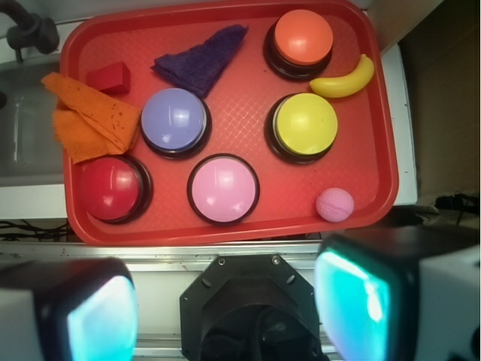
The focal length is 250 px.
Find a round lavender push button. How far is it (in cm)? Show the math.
Pixel: (173, 120)
Edges: (140, 120), (207, 120)
Size in pixels = 207 − 140 = 67 px
True size ≈ 7.6 cm
Distance = focal length × true size ÷ size in pixels = 250 × 7.6 ÷ 67 = 28.4 cm
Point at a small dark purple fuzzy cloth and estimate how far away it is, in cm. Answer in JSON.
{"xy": [201, 62], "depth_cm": 29.9}
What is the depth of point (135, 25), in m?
0.317
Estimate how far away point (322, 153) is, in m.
0.288
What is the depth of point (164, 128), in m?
0.279
